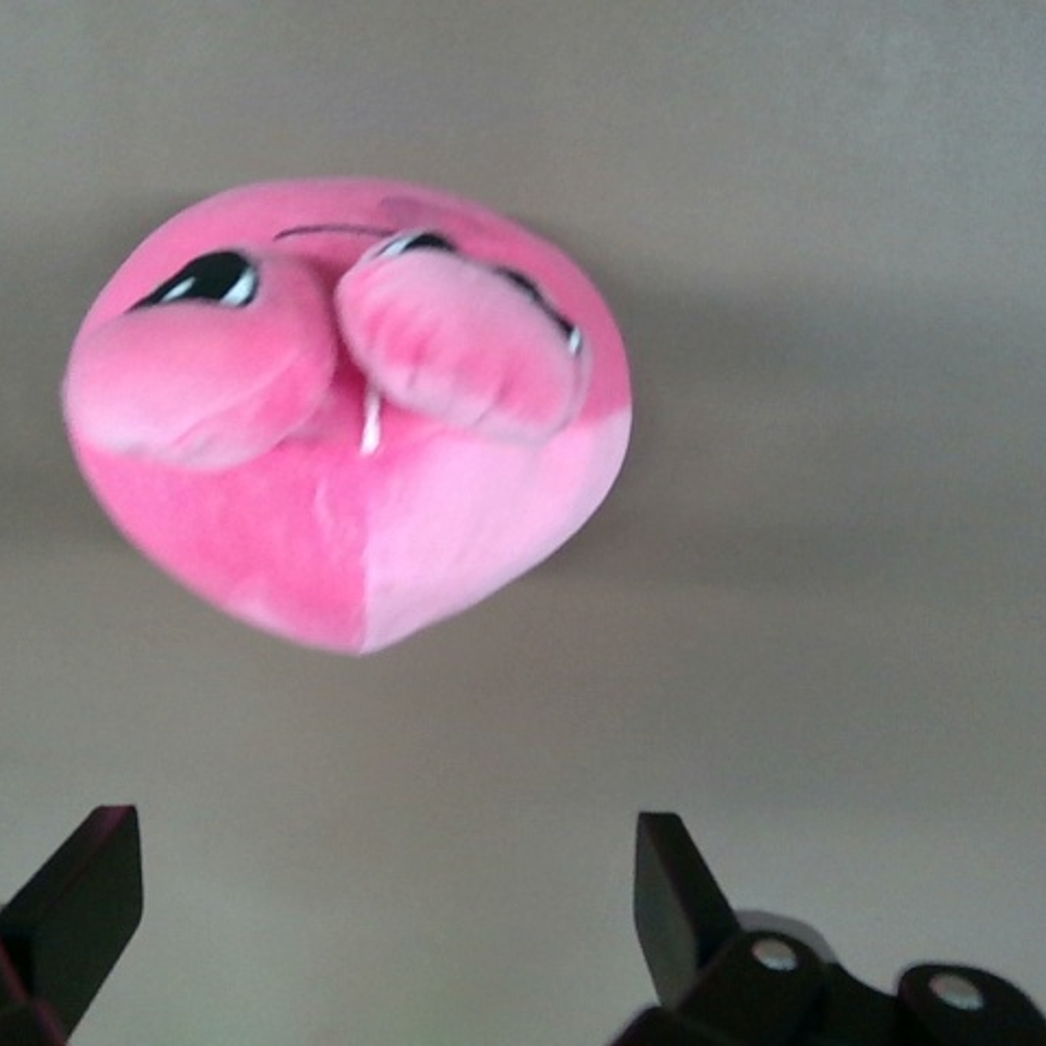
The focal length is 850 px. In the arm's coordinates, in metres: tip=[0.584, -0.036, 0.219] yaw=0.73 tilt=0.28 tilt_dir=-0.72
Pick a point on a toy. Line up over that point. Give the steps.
Toy: pixel (349, 404)
Going straight down, the gripper lands at: (400, 613)
Gap right in the picture ≈ -0.010 m
Gap up in the picture ≈ 0.067 m
Picture right, in the arm's axes = (cos(yaw), sin(yaw)) = (cos(0.73), sin(0.73)) = (0.745, 0.667)
Picture up, in the arm's axes = (-sin(yaw), cos(yaw)) = (-0.667, 0.745)
Move = gap right × picture right + gap up × picture up = -0.010 × (0.745, 0.667) + 0.067 × (-0.667, 0.745) = (-0.052, 0.043) m
Goal = tip + move = (0.584, -0.036) + (-0.052, 0.043) = (0.532, 0.007) m
Length of the move = √((-0.052)² + 0.043²) = 0.067 m
Already lined up (within 0.02 m)? 0.067 ≥ 0.02, so no
